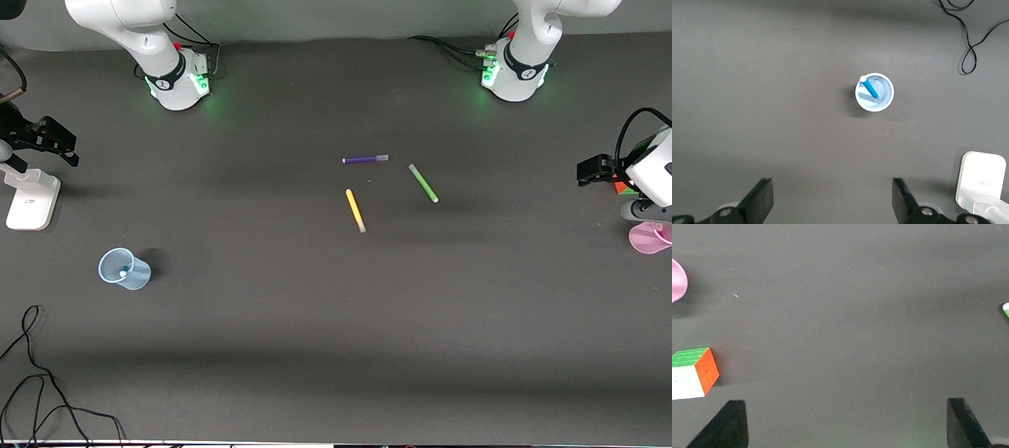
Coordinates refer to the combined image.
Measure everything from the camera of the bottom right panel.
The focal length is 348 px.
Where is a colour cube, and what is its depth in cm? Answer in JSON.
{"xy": [689, 371], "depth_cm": 54.5}
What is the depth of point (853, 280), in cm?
55.2
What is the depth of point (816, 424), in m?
0.65
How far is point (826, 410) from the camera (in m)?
0.64
